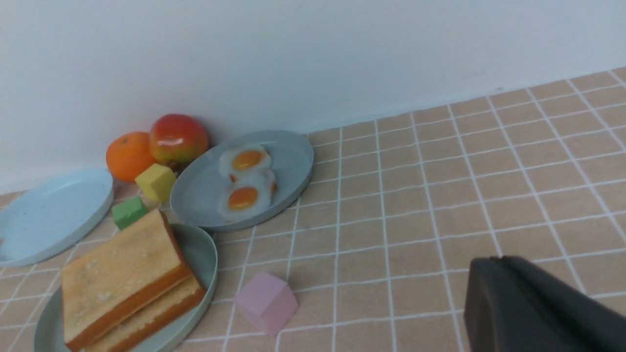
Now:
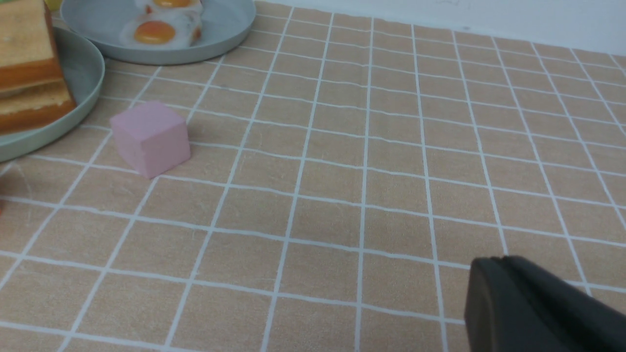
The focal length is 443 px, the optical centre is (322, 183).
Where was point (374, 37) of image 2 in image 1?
[417, 131]
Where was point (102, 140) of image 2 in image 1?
[230, 310]
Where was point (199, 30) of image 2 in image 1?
[275, 183]
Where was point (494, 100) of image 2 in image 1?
[546, 159]
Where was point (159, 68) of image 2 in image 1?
[254, 228]
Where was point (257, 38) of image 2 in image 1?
[320, 170]
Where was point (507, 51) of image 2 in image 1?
[545, 99]
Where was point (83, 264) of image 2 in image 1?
out of view
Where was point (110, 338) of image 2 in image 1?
out of view
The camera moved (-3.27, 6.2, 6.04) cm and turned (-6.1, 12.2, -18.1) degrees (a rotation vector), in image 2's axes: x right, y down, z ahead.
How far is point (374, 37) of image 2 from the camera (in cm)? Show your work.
Match in image 1: (417, 131)
Lens distortion: small
Without the rotation = (417, 131) rotated by (6.1, -12.2, 18.1) degrees = (342, 102)
Disparity in y = 102 - 37 = 65 px
Pixels from centre = 102 - 183 = -81 px
Depth = (focal length * move down - pixels from centre * move ahead) / disparity = (443 * 6.2 - (-81) * 6.04) / 65 = (2746.6 - (-489.24)) / 65 = 3235.84 / 65 = 49.8 cm
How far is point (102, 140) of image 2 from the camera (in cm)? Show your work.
Match in image 1: (230, 310)
Lens distortion: small
Without the rotation = (230, 310) rotated by (6.1, -12.2, 18.1) degrees = (99, 217)
Disparity in y = 217 - 140 = 77 px
Pixels from centre = 217 - 183 = 34 px
Depth = (focal length * move down - pixels from centre * move ahead) / disparity = (443 * 6.2 - 34 * 6.04) / 77 = (2746.6 - 205.36) / 77 = 2541.24 / 77 = 33.0 cm
